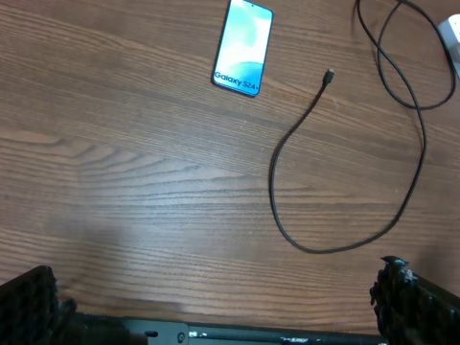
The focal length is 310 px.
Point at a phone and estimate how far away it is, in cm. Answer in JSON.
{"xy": [241, 54], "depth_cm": 47.6}
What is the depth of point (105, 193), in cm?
39.6
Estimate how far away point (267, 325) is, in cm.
42.2
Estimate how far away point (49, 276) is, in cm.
8.9
